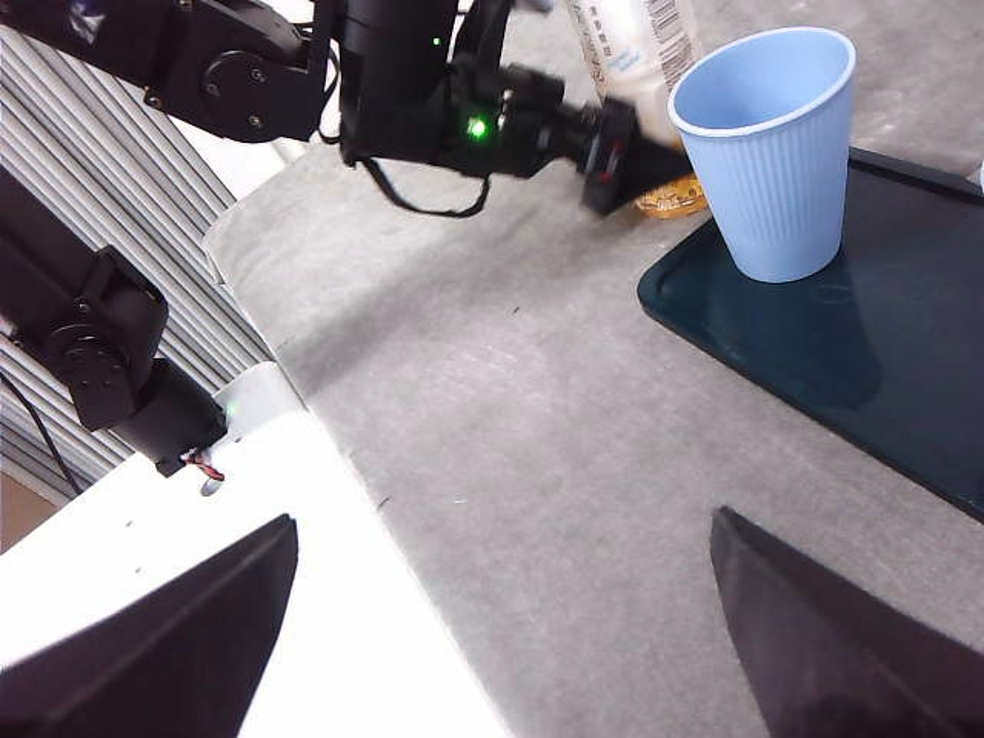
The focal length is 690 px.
left or right for the tray at (861,354)
A: left
B: right
B

how far ahead of the gripper tips is the tray at (861,354) along its axis
A: 0.20 meters
B: 0.74 meters
C: 0.39 meters
A

